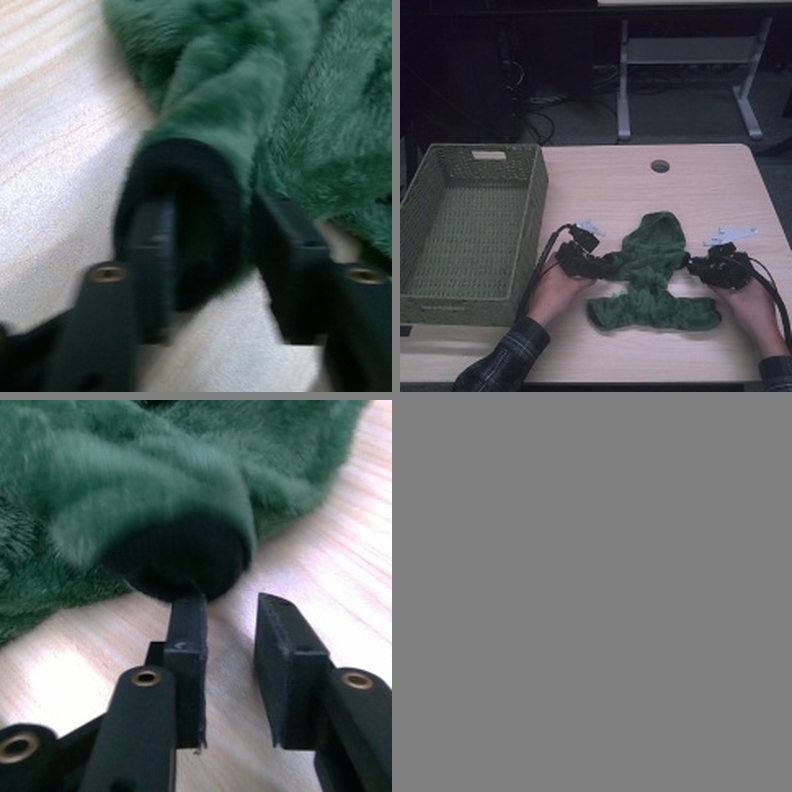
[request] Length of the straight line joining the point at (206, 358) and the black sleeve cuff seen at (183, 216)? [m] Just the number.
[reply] 0.048
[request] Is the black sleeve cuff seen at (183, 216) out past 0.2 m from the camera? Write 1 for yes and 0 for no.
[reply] 0
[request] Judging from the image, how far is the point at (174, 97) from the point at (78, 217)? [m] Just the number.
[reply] 0.047
